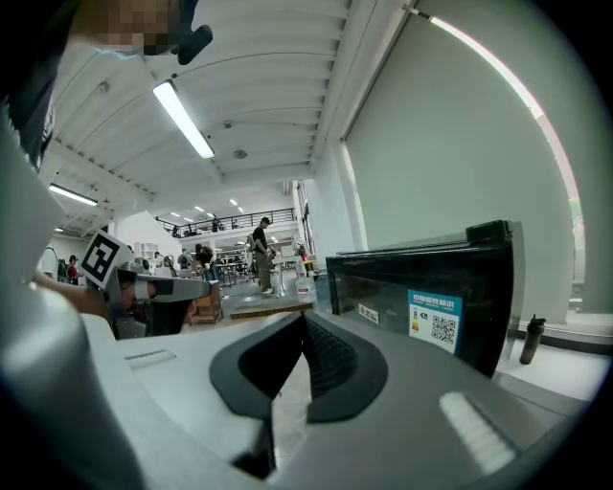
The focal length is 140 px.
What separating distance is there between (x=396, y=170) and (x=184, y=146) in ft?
8.972

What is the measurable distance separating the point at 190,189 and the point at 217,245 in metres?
2.907

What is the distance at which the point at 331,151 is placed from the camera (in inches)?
70.94

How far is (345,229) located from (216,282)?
2.470 meters

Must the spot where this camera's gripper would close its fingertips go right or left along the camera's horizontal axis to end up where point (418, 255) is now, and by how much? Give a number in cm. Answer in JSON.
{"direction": "right", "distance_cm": 13.4}

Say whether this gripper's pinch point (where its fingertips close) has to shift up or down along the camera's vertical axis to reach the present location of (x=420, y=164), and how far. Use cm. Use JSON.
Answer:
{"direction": "up", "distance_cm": 61.5}

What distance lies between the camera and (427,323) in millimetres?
119

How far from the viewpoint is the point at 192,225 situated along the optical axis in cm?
482.6

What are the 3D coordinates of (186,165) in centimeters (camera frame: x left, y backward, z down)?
(205.0, -193.4, -135.6)

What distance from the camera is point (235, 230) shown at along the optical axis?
4.952 metres

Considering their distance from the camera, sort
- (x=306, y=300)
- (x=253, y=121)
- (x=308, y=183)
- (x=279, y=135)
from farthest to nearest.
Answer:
(x=308, y=183), (x=306, y=300), (x=279, y=135), (x=253, y=121)

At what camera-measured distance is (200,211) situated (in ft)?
15.138

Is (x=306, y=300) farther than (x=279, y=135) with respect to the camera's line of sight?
Yes

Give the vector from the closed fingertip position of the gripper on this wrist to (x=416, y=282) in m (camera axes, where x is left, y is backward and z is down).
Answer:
(-0.138, -0.033, -0.006)

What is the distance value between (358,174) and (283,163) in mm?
1625

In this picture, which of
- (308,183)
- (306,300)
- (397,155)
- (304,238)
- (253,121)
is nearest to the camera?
(397,155)

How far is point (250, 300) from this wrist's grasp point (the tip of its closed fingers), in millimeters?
3123

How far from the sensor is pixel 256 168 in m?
2.644

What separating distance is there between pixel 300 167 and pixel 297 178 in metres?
0.252

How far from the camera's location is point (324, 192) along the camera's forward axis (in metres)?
2.467

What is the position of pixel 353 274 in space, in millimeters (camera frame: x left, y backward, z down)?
(-105, -288, 66)

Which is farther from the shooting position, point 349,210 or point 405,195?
point 349,210

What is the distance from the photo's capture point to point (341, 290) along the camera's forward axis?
35.8cm

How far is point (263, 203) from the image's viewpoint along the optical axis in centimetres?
487.3

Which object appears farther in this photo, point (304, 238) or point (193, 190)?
point (304, 238)

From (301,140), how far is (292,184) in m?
2.889

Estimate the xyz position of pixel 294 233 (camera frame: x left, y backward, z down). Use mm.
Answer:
(330, -5242, -344)
